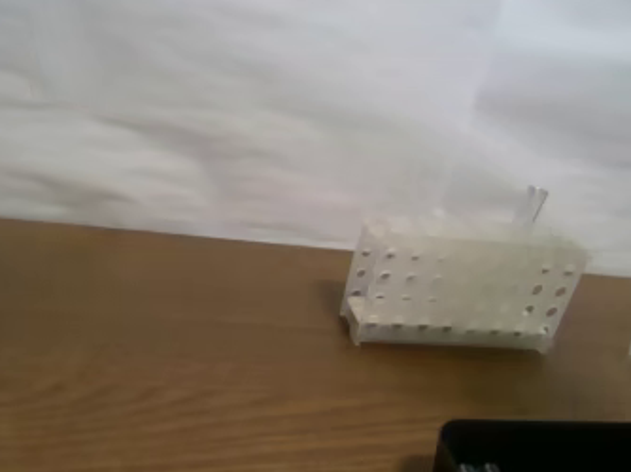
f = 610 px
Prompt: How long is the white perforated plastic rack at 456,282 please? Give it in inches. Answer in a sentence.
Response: Measured end to end, the white perforated plastic rack at 456,282 is approximately 7.4 in.

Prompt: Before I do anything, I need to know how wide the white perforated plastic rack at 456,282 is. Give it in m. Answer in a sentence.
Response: Edge to edge, the white perforated plastic rack at 456,282 spans 0.100 m.

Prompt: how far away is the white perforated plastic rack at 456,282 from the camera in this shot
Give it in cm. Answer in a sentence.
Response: The distance between the lens and the white perforated plastic rack at 456,282 is 48.5 cm.

